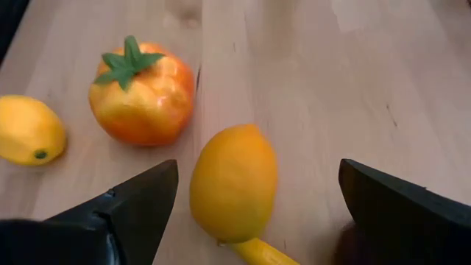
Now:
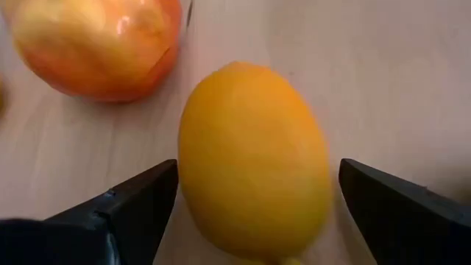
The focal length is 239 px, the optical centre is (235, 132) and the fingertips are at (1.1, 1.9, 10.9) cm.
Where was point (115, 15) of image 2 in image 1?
[158, 97]
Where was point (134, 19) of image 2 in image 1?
[169, 98]
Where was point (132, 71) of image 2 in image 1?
[165, 128]
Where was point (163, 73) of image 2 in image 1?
[182, 128]
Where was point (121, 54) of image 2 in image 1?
[160, 119]
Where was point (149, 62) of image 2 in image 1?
[175, 123]
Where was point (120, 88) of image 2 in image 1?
[155, 138]
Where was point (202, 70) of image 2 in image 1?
[207, 123]
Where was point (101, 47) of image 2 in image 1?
[149, 116]
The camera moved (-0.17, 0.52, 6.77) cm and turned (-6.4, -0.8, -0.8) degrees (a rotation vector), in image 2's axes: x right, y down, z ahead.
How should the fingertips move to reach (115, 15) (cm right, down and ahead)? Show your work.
Same point in image 1: (158, 97)
Lens distortion: small
Without the rotation = (158, 97) rotated by (6.4, 0.8, 0.8) degrees = (161, 68)
Shift in y = 68 - 15 = 53 px
Pixels from centre = 68 - 132 = -64 px
Depth = (focal length * move down - pixels from centre * move ahead) / shift = (239 * 0.52 - (-64) * 6.77) / 53 = (124.28 - (-433.28)) / 53 = 557.56 / 53 = 10.5 cm
Right of the camera = (x - centre x) * depth / focal length = (115 - 235) * 10.5 / 239 = -5.3 cm
Down from the camera = (y - centre y) * depth / focal length = (15 - 132) * 10.5 / 239 = -5.1 cm
From the fingertips = (right, down, depth) - fingertips = (-5.3, -5.1, 10.5) - (1.1, 1.9, 10.9) = (-6.4, -7.0, -0.4) cm
Between the fingers? no
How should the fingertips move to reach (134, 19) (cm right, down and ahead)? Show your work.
Same point in image 1: (169, 98)
Lens distortion: small
Without the rotation = (169, 98) rotated by (6.4, 0.8, 0.8) degrees = (172, 69)
Shift in y = 69 - 19 = 50 px
Pixels from centre = 69 - 132 = -63 px
Depth = (focal length * move down - pixels from centre * move ahead) / shift = (239 * 0.52 - (-63) * 6.77) / 50 = (124.28 - (-426.51)) / 50 = 550.79 / 50 = 11.0 cm
Right of the camera = (x - centre x) * depth / focal length = (134 - 235) * 11.0 / 239 = -4.6 cm
Down from the camera = (y - centre y) * depth / focal length = (19 - 132) * 11.0 / 239 = -5.2 cm
From the fingertips = (right, down, depth) - fingertips = (-4.6, -5.2, 11.0) - (1.1, 1.9, 10.9) = (-5.7, -7.1, 0.1) cm
Between the fingers? no
